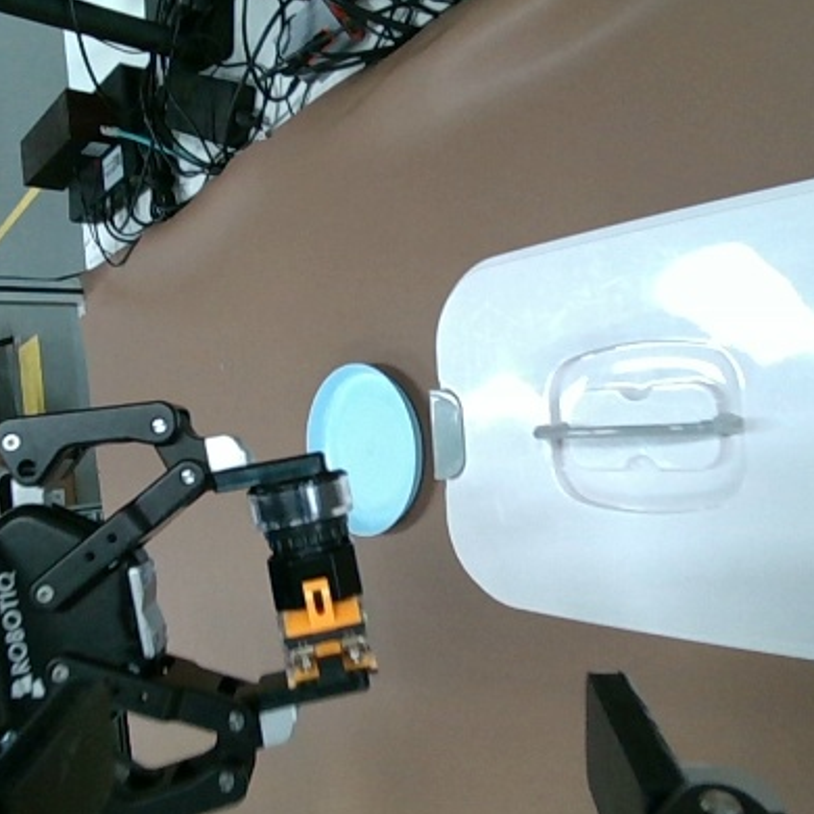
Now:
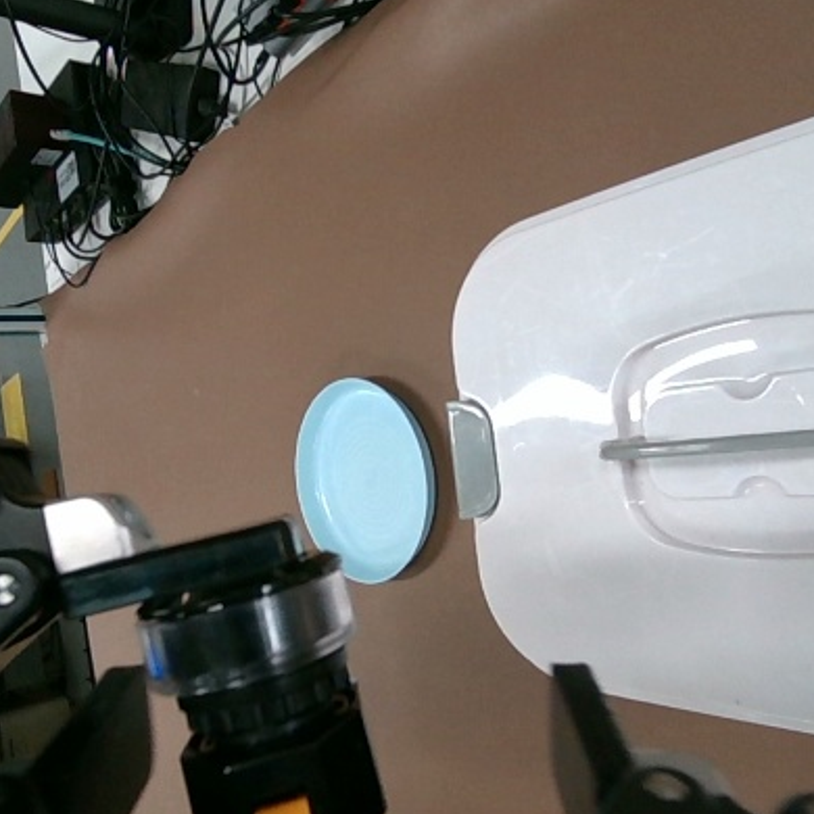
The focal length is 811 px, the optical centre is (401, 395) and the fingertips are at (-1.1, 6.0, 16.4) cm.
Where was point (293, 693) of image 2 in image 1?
[322, 533]
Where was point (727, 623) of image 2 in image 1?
[615, 558]
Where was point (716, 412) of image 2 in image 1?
[616, 408]
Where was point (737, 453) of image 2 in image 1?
[627, 438]
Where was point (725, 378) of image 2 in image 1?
[623, 385]
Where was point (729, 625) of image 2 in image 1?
[616, 560]
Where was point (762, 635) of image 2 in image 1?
[637, 567]
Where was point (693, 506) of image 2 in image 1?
[598, 474]
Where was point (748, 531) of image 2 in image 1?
[632, 493]
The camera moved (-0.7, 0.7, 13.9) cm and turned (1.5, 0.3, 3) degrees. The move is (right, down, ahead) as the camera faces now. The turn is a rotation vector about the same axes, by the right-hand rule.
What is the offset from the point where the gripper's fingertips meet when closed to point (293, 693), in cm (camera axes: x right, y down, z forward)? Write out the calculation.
Match in image 1: (322, 533)
Lens distortion: small
With the camera's turn undone = (322, 533) rotated by (-1.5, -0.3, -3) degrees = (325, 559)
Disparity in y = 559 - 693 = -134 px
Pixels from centre = 559 - 395 = 164 px
Depth = (focal length × move down - pixels from centre × move ahead) / disparity = (811 × 0.7 - 164 × 13.9) / (-134) = (567.7 - 2279.6) / (-134) = -1711.9 / (-134) = 12.8 cm
Right of the camera = (x - centre x) × depth / focal length = (293 - 401) × 12.8 / 811 = -1.7 cm
Down from the camera = (y - centre y) × depth / focal length = (693 - 395) × 12.8 / 811 = 4.7 cm
From the fingertips = (right, down, depth) - fingertips = (-1.7, 4.7, 12.8) - (-1.1, 6.0, 16.4) = (-0.6, -1.3, -3.6) cm
Between the fingers? maybe
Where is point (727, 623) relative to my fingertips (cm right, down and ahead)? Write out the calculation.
Match in image 1: (615, 558)
Lens distortion: small
With the camera's turn undone = (615, 558) rotated by (-1.5, -0.3, -3) degrees = (620, 569)
Disparity in x = 620 - 727 = -107 px
Pixels from centre = 620 - 401 = 219 px
Depth = (focal length × move right - pixels from centre × move ahead) / disparity = (811 × (-0.7) - 219 × 13.9) / (-107) = (-567.7 - 3044.1) / (-107) = -3611.8 / (-107) = 33.8 cm
Right of the camera ≈ 13.7 cm
Down from the camera ≈ 9.5 cm
From the fingertips = (right, down, depth) - fingertips = (13.7, 9.5, 33.8) - (-1.1, 6.0, 16.4) = (14.8, 3.5, 17.4) cm
Between the fingers? no
